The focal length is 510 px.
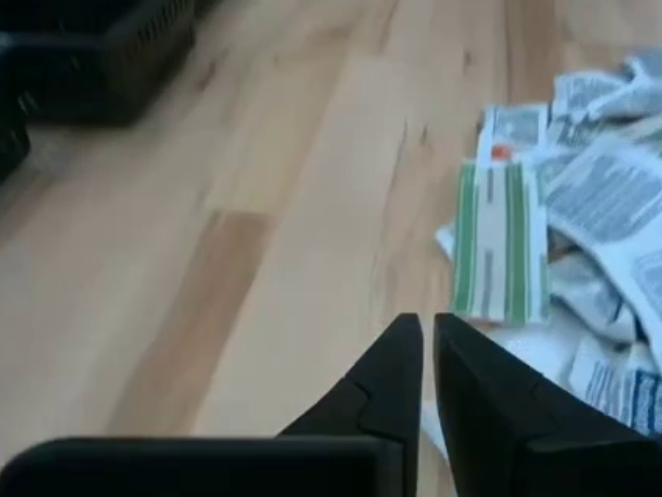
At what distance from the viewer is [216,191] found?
0.24 m

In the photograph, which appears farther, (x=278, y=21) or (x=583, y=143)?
(x=278, y=21)

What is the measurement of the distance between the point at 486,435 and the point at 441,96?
0.776 ft

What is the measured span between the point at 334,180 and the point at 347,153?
0.02 m

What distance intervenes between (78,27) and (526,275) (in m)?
0.33

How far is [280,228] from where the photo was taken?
0.21m

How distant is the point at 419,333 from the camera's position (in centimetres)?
9.3

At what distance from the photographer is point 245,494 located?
3.6cm

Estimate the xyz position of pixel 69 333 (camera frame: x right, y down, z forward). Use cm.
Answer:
(-9.2, 3.0, 18.8)

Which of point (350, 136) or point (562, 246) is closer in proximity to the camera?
point (562, 246)

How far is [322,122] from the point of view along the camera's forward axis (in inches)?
10.49

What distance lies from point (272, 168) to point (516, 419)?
19.9 centimetres

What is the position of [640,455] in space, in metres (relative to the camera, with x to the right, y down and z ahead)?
(0.022, 0.015, 0.034)

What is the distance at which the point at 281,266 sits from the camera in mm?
200

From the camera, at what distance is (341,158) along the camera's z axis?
0.24 meters

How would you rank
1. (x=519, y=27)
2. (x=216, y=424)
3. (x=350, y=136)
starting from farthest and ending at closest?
1. (x=519, y=27)
2. (x=350, y=136)
3. (x=216, y=424)

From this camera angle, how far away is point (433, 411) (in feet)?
0.49

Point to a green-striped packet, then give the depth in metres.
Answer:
(500, 239), 0.184 metres
